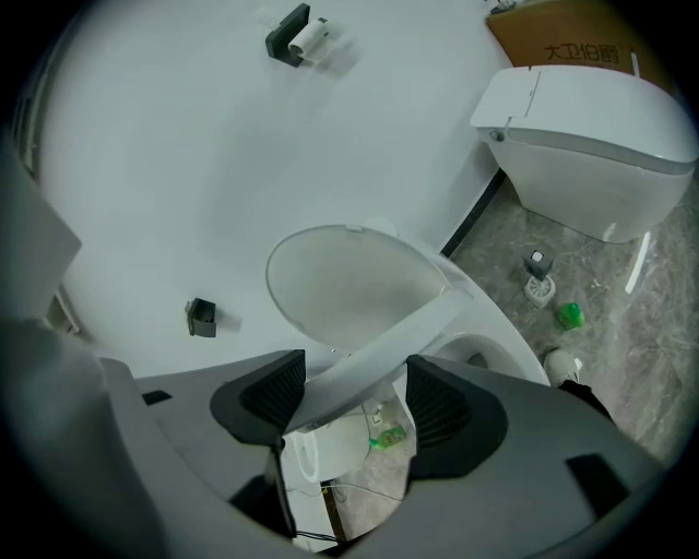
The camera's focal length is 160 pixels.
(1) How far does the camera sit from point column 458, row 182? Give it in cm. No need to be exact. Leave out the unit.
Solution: 61
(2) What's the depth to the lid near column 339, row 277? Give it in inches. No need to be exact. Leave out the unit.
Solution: 14
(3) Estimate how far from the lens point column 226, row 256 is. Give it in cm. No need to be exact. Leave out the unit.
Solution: 56
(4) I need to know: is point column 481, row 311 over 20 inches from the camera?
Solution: No
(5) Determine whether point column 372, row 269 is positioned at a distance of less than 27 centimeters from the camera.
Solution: No
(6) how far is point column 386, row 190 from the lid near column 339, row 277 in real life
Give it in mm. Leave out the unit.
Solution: 416
